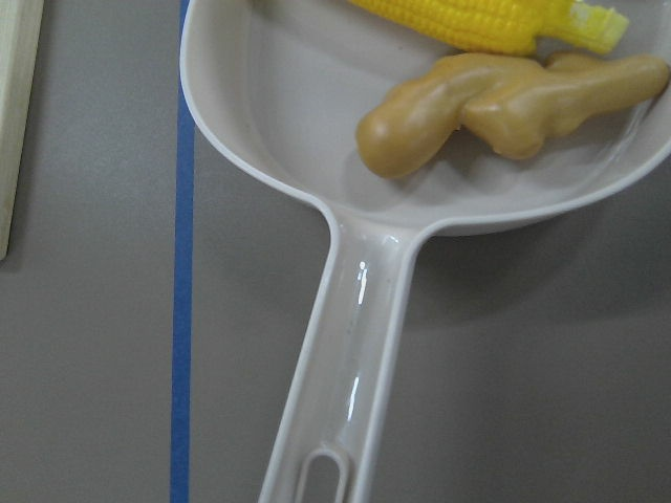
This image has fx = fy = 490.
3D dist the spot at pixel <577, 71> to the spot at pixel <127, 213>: 23.1 centimeters
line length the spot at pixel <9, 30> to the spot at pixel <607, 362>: 36.0 centimeters
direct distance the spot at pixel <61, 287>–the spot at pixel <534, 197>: 24.8 centimeters
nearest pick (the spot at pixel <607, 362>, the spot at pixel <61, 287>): the spot at pixel <607, 362>
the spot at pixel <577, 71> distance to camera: 20.6 centimeters
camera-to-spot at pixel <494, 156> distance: 23.0 centimeters
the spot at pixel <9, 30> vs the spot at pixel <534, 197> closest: the spot at pixel <534, 197>
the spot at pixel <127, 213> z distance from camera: 26.6 centimeters
